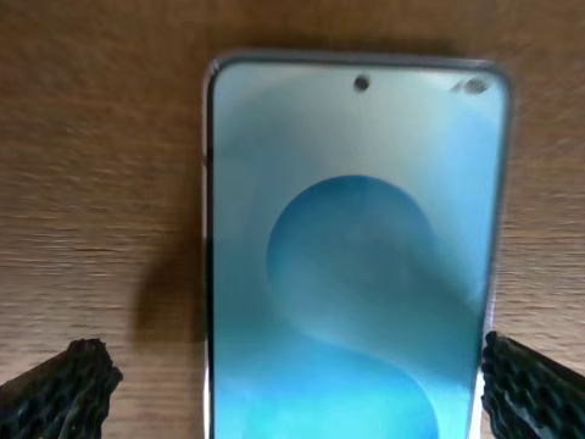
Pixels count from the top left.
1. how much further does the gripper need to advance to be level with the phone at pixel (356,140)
Around 0.9 inches forward.
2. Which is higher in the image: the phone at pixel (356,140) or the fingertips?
The phone at pixel (356,140) is higher in the image.
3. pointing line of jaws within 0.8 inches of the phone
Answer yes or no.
no
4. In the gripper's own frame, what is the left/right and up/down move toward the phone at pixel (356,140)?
Shift 0.5 inches right and 1.9 inches up.
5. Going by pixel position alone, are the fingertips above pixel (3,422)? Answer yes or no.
Yes.
